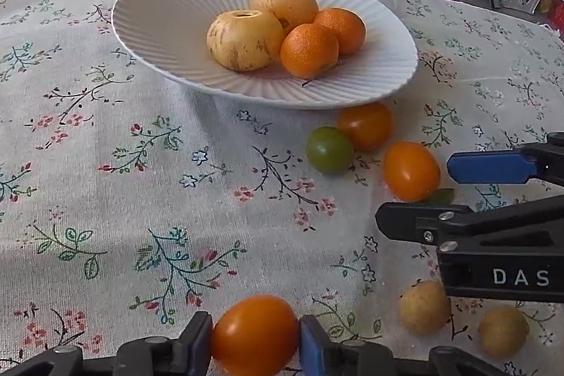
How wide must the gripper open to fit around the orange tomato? ~3.2 cm.
